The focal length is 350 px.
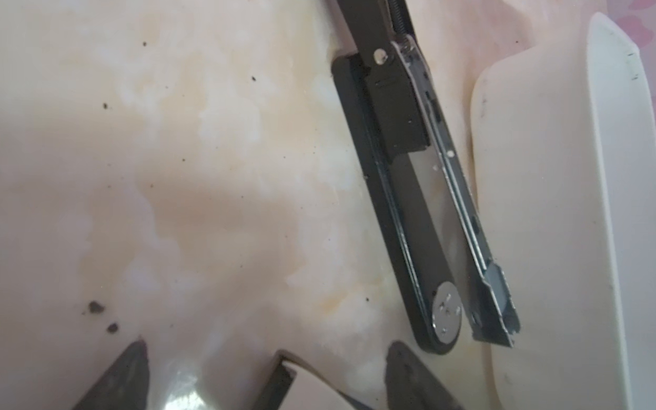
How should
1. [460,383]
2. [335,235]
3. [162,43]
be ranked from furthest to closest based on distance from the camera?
[460,383]
[335,235]
[162,43]

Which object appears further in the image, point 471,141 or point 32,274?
point 471,141

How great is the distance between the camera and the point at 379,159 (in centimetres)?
17.0

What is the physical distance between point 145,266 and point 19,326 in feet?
0.108

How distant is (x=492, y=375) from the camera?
0.854 feet

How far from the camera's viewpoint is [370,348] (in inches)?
6.91

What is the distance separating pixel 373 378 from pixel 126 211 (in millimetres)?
132

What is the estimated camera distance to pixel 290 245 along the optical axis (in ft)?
0.466

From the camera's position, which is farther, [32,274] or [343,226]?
[343,226]

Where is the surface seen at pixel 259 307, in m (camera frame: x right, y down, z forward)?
(-0.026, 0.034, 0.131)

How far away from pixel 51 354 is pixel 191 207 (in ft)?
0.170

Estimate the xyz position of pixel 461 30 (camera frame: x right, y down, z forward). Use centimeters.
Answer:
(9.0, -11.3, 25.1)

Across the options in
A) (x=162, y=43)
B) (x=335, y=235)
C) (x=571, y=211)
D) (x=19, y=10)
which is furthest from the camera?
(x=571, y=211)

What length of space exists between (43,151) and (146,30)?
4.7 cm

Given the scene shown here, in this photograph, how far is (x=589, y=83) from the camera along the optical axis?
19.4 centimetres

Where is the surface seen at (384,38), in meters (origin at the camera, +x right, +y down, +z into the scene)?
(0.022, -0.064, 0.145)

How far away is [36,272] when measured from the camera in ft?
0.267

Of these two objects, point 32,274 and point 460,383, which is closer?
point 32,274

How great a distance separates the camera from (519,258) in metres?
0.227

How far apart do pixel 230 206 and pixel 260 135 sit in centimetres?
2.8

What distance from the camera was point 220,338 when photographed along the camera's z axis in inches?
4.73

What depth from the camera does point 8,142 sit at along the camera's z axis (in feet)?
0.248
